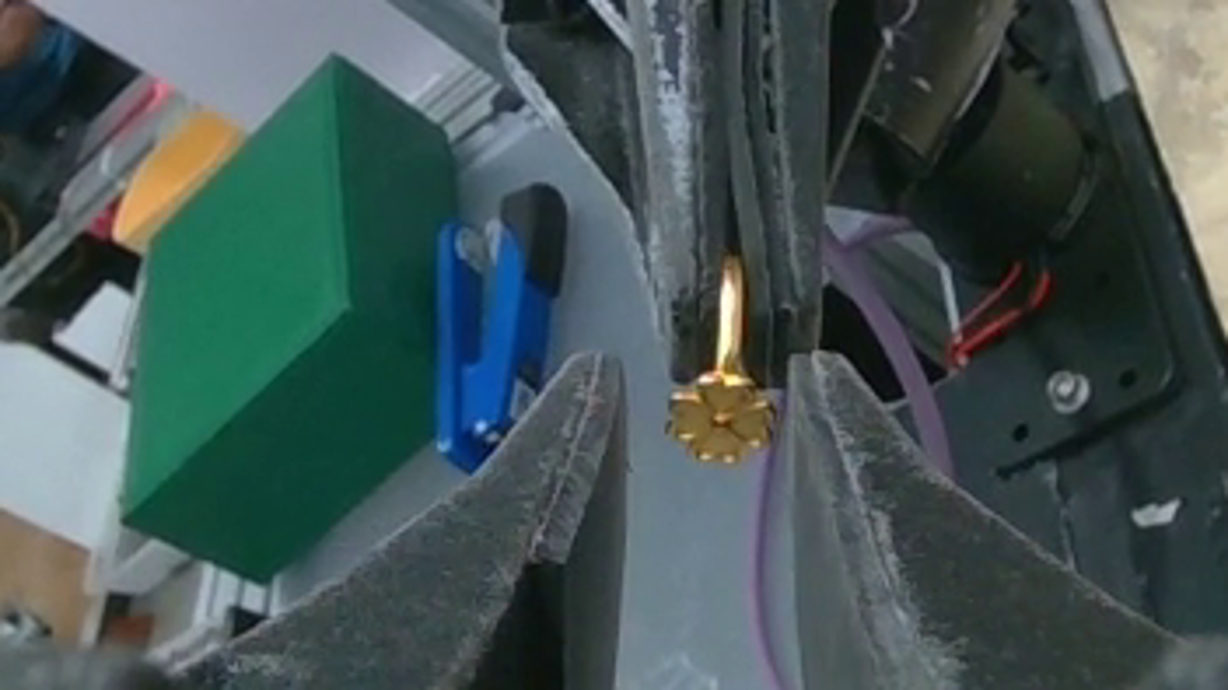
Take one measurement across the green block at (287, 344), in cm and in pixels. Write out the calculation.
Physical size ≈ 27.2 cm
Endpoints: (265, 580), (313, 78)
Apparent size = √((313 - 265)² + (580 - 78)²) = 504 px
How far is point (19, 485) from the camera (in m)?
2.560
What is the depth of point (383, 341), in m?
0.705
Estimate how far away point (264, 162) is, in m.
0.845
